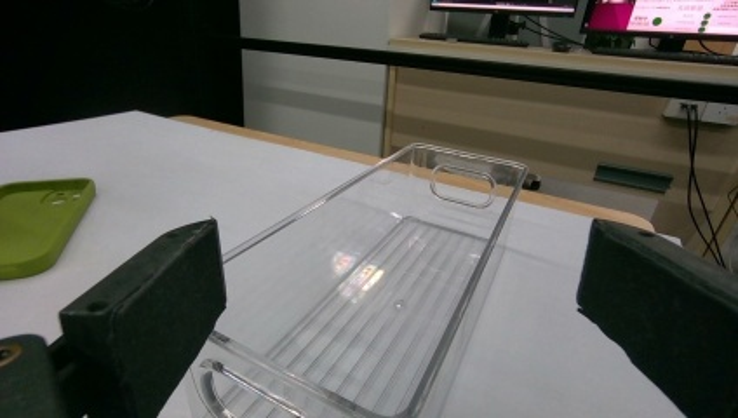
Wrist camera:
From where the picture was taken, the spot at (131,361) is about 5.9 cm away.
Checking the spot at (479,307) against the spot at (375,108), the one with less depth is the spot at (479,307).
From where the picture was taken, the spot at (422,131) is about 154.8 cm away.
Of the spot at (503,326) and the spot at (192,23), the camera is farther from the spot at (192,23).
